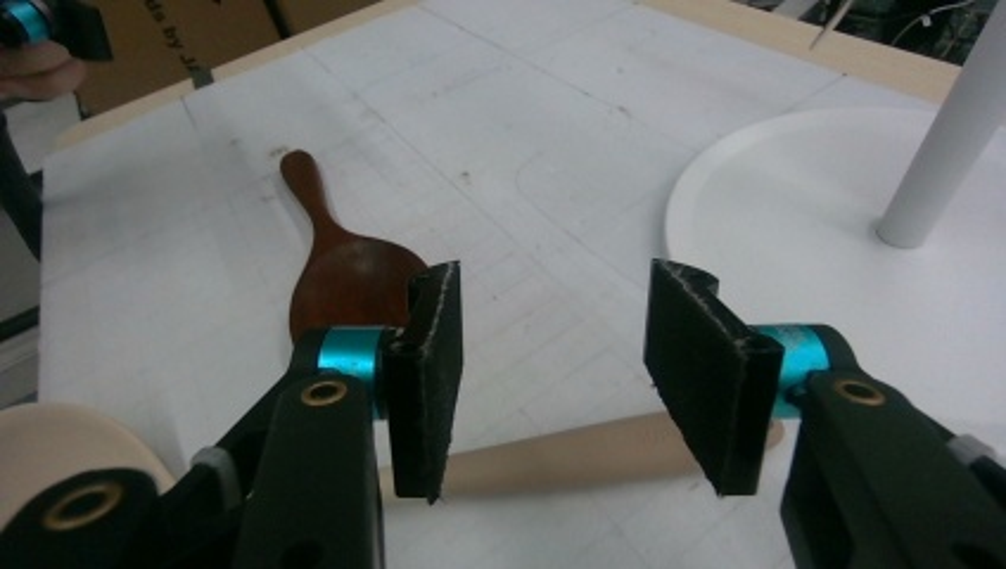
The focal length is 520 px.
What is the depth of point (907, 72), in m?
0.335
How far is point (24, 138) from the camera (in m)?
1.802
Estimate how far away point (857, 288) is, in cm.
21.7
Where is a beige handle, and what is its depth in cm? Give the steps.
Position in the image: (629, 449)
Endpoints: (563, 433), (572, 487)
Size in pixels = √((572 - 563)² + (487 - 433)²) = 55 px
Real size ≈ 1.8 cm
Distance = focal length × real size / size in pixels = 520 × 1.8 / 55 = 17.0 cm
